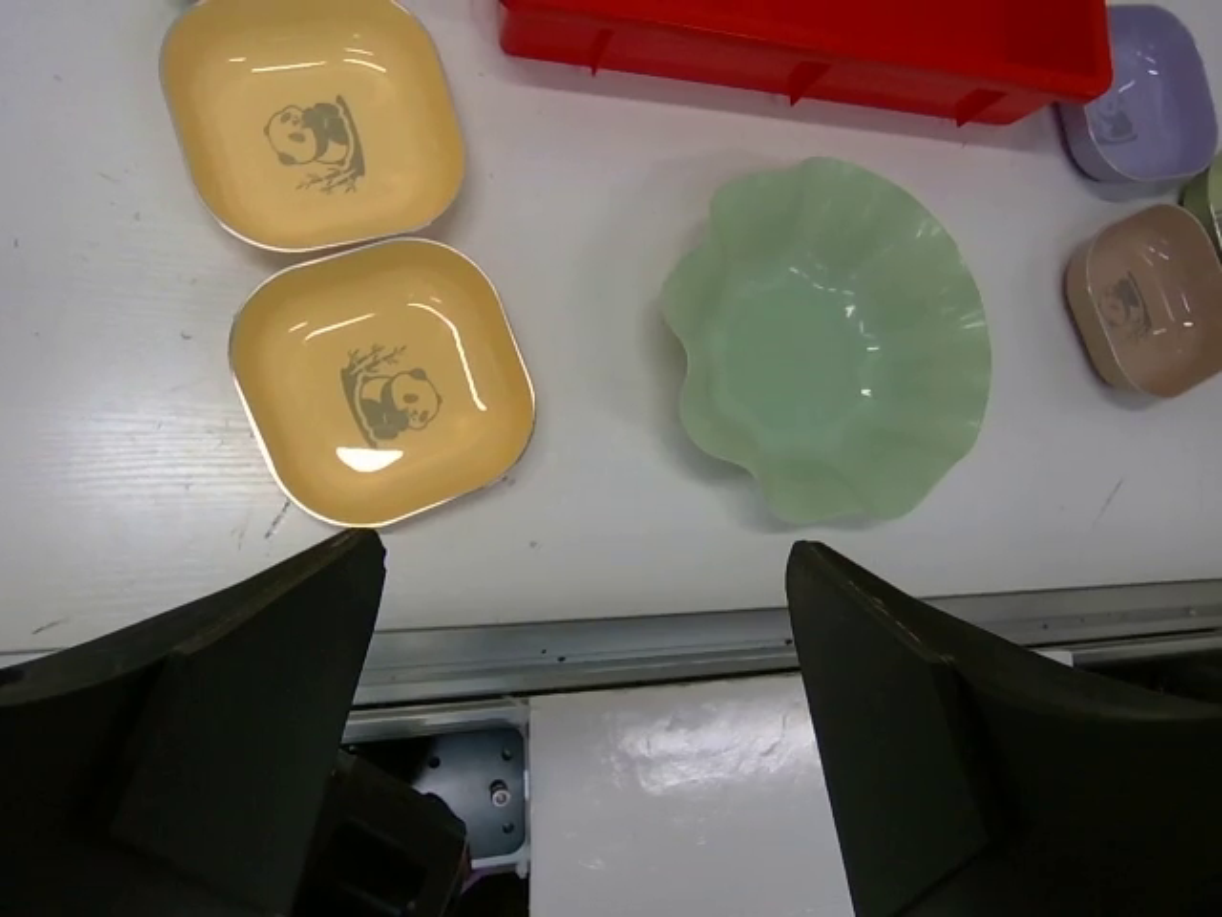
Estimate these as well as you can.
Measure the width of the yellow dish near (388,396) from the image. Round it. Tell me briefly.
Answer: Edge to edge, the yellow dish near (388,396) spans 14 centimetres.
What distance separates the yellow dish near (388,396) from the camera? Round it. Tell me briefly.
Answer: From the lens, the yellow dish near (388,396) is about 42 centimetres away.
